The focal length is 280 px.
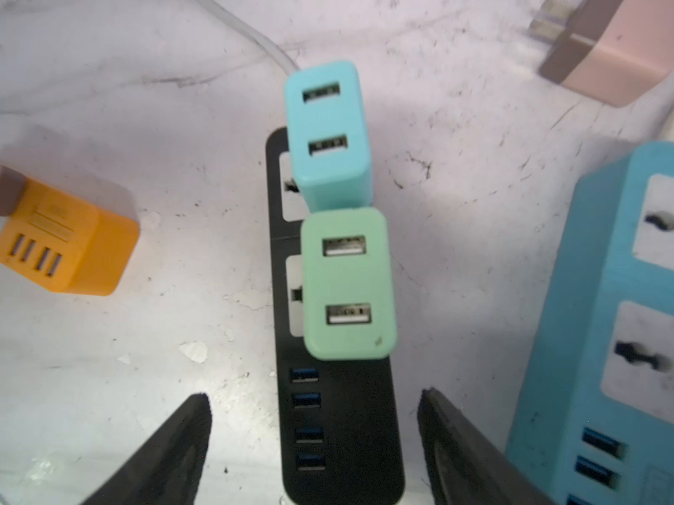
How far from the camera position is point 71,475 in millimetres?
153

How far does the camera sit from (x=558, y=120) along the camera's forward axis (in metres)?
0.162

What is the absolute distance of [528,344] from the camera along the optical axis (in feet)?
0.476

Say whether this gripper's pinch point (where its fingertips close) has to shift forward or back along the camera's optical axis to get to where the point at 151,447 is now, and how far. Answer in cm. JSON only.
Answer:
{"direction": "back", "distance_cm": 2.6}

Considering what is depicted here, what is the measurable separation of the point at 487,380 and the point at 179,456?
13.3 cm

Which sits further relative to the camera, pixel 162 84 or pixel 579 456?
pixel 162 84

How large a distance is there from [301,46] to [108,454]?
10.28 inches

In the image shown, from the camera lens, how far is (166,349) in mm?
160

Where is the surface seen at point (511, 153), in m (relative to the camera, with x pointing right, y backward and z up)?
(0.093, -0.161, 0.050)

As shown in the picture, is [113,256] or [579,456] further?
[113,256]

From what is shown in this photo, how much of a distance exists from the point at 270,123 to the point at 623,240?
17.9 centimetres

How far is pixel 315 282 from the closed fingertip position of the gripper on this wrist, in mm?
42

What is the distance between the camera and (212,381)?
0.155m

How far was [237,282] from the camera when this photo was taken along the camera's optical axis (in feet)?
0.534

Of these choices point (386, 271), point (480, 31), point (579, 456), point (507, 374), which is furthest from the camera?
point (480, 31)

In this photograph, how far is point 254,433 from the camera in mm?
148

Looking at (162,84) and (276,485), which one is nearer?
(276,485)

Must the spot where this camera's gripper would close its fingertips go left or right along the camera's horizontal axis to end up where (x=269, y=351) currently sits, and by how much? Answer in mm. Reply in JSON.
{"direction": "left", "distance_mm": 28}

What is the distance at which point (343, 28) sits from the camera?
0.185 metres

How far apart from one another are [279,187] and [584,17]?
0.532 feet

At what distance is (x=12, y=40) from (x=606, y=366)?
0.448 meters

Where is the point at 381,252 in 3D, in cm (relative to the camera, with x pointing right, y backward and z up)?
(1.2, -8.2, 0.0)

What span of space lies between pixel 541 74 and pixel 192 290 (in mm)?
228

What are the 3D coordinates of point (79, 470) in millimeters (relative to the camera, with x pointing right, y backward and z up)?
(-147, -153, -117)

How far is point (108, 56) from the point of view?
0.202 m

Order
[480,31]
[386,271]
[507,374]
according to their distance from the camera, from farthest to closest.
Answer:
1. [480,31]
2. [507,374]
3. [386,271]

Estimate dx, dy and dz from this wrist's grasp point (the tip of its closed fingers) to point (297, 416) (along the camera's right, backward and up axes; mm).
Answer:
(-7, -24, -16)
